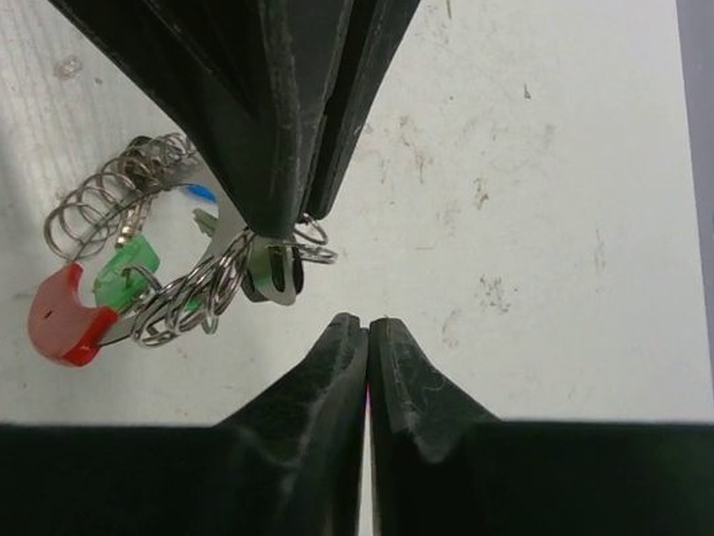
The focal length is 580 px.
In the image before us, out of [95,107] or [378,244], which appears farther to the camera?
[378,244]

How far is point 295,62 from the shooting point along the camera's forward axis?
0.258 feet

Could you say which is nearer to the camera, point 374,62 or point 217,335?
point 374,62

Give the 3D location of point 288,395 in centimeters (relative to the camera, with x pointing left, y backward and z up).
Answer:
(1.0, -8.9, -1.9)

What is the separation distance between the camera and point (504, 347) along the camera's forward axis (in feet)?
1.35

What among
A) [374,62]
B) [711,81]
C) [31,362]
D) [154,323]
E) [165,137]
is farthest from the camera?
[711,81]

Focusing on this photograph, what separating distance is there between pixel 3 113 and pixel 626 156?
18.94 inches

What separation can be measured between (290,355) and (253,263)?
0.17m

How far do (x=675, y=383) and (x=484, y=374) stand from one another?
0.31m

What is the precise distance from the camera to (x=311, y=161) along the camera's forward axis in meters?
0.11

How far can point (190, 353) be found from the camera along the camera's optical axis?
270mm

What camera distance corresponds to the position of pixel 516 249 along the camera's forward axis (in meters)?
0.42

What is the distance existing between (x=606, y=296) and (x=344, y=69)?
460 mm

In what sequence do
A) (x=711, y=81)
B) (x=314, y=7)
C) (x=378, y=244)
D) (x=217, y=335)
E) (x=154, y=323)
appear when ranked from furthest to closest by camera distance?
(x=711, y=81) > (x=378, y=244) > (x=217, y=335) > (x=154, y=323) > (x=314, y=7)

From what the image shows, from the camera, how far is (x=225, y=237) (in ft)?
0.50

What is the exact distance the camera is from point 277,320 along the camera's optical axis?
0.975 feet

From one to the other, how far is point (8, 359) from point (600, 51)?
484 mm

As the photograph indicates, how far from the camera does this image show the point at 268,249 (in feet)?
0.46

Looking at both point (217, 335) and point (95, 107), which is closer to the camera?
point (95, 107)

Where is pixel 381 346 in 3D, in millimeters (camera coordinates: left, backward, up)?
(-5, -113, -15)

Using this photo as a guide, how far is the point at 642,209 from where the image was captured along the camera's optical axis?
1.759ft

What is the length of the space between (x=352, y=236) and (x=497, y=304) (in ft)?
0.44

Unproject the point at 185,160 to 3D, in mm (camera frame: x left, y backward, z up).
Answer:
(76, -260, 48)
